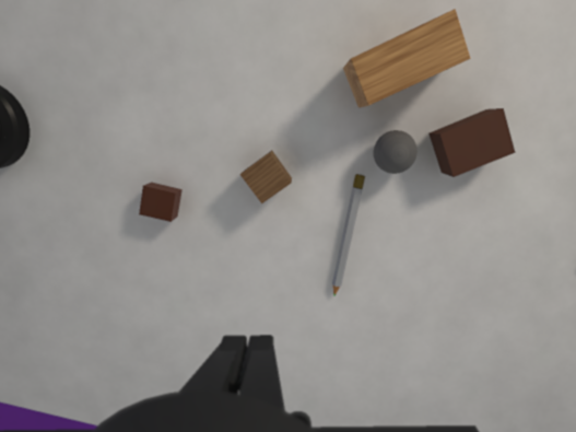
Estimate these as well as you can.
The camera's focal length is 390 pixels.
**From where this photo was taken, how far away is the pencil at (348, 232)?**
Around 16.5 inches

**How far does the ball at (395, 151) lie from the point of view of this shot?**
Around 14.4 inches

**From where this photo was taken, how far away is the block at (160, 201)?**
Around 15.9 inches

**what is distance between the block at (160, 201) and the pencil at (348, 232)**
Around 7.9 inches

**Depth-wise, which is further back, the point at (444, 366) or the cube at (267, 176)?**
The point at (444, 366)

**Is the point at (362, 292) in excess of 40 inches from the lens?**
No

